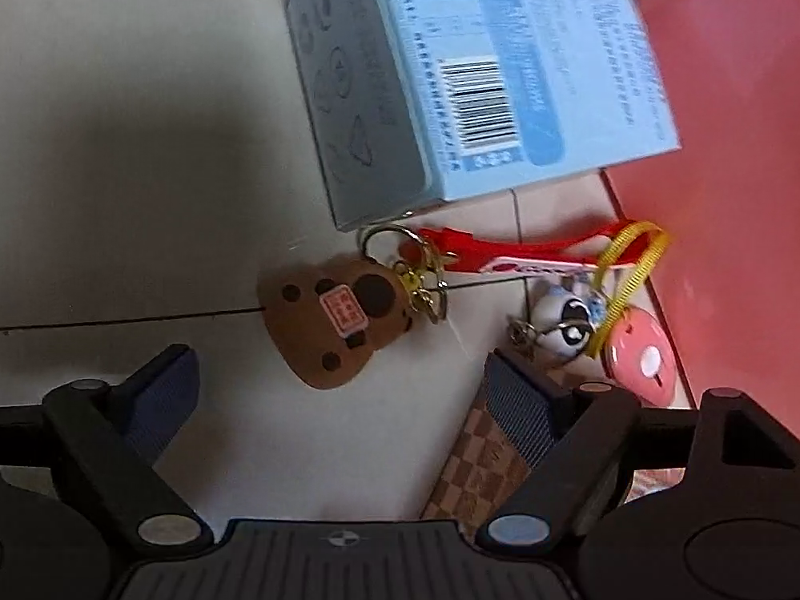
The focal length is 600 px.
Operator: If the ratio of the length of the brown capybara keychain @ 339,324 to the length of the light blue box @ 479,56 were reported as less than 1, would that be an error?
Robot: no
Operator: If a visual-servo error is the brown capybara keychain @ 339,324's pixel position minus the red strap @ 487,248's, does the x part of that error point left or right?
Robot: left
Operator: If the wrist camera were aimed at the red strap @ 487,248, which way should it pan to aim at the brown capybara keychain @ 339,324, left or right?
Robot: left
